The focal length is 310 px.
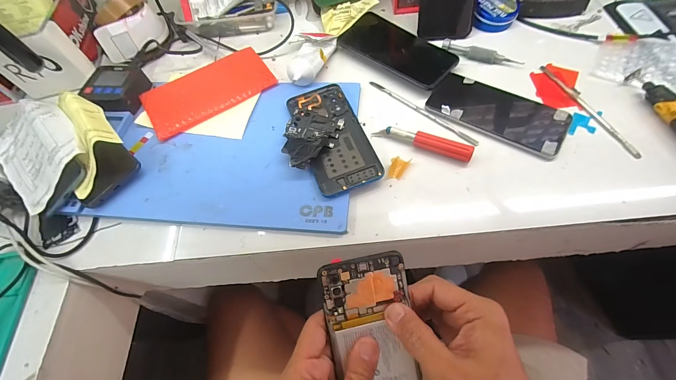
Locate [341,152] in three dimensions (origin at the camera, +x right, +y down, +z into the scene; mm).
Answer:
(5, -46, 369)

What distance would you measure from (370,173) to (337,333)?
171 mm

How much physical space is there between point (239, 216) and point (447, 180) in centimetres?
23.7

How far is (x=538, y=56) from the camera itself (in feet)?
1.405

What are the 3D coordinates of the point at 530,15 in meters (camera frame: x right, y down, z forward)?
(0.293, -0.266, 0.467)

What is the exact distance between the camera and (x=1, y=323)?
310 millimetres

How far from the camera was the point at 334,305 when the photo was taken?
0.838ft

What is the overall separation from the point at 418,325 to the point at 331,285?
0.074 m

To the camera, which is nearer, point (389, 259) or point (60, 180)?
point (389, 259)

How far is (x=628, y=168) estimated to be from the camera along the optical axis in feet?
1.094

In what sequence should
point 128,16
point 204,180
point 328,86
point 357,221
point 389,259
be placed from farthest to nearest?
point 128,16
point 328,86
point 204,180
point 357,221
point 389,259

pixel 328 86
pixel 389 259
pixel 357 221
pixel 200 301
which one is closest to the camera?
pixel 389 259

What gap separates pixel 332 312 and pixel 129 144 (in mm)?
346

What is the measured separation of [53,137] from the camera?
35.5 centimetres

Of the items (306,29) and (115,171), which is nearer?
(115,171)

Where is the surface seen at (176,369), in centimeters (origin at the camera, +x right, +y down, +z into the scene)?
(-52.7, 58.6, 100.2)

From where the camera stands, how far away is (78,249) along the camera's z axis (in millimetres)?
348

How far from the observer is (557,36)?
449mm

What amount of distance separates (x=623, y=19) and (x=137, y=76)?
2.345ft

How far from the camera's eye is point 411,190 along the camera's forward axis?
1.136 feet

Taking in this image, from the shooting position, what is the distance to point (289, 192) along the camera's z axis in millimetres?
350

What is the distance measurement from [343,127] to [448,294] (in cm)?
22.7

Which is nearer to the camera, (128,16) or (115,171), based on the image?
(115,171)
